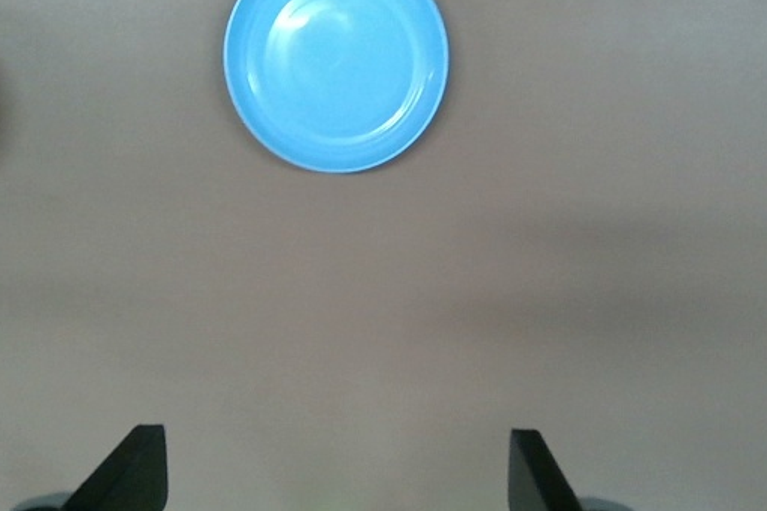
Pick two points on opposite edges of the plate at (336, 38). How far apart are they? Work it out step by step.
Real size ≈ 19.9 cm
Opposite edges: (224, 57), (447, 57)
Size in the image = 447 - 224 = 223 px
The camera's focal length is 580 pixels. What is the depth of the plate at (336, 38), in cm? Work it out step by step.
Distance from the camera = focal length × real size / size in the image = 580 × 19.9 / 223 = 51.8 cm
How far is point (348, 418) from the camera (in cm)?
63.8
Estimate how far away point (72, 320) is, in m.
0.603
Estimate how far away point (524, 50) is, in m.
0.542
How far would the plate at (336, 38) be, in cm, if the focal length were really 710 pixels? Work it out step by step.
Distance from the camera = focal length × real size / size in the image = 710 × 19.9 / 223 = 63.4 cm
